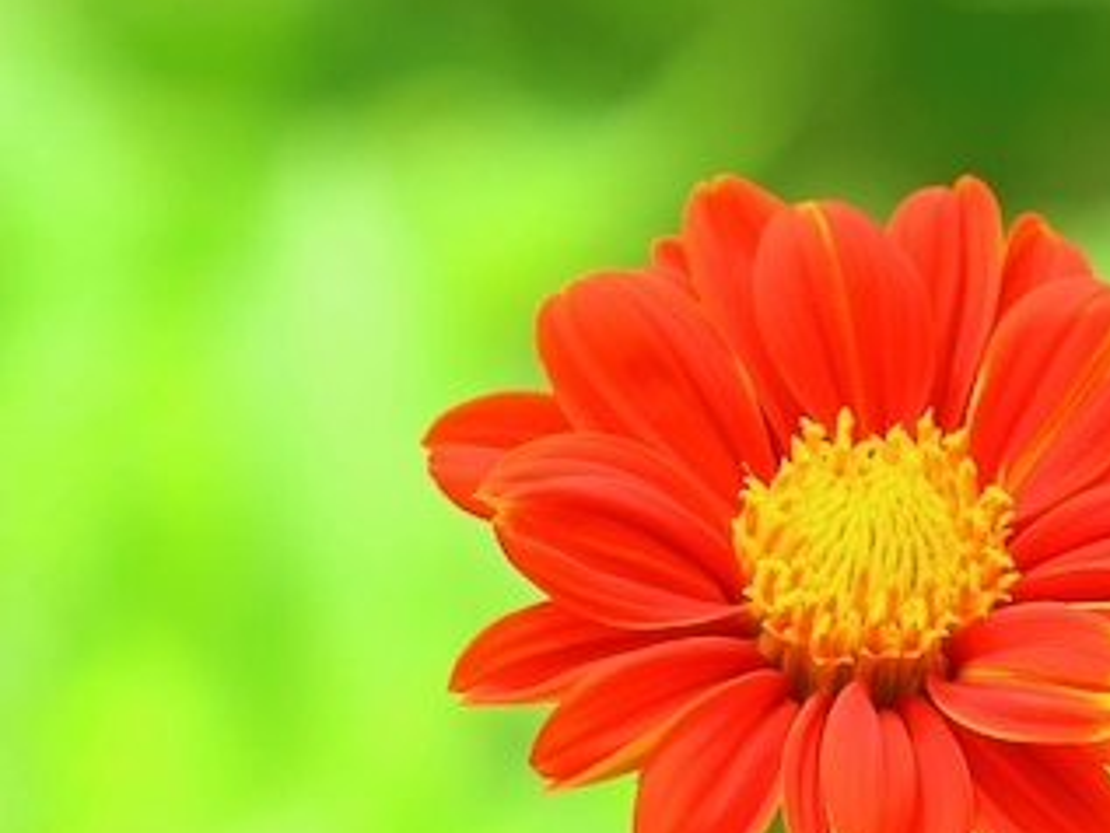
Prompt: Give your best guess for how wide the yellow disc floret is. Measure in m.
Response: 0.021 metres.

